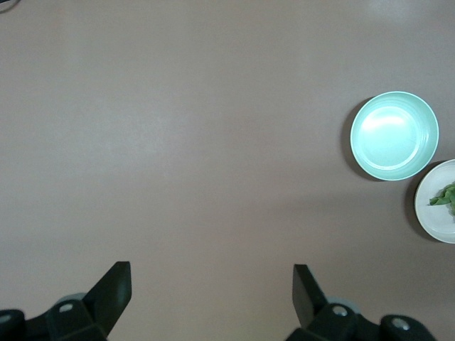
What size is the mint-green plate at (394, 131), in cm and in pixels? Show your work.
Real span ~ 19.6 cm
Edge pixels: (394, 91), (394, 180)
Apparent span = 180 - 91 = 89 px
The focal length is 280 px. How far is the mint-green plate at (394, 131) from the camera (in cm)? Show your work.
Distance = focal length * real span / apparent span = 280 * 19.6 / 89 = 61.7 cm
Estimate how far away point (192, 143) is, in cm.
63.5
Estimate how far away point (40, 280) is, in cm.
66.8
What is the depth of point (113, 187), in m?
0.65
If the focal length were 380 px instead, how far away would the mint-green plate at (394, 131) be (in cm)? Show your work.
Distance = focal length * real span / apparent span = 380 * 19.6 / 89 = 83.7 cm
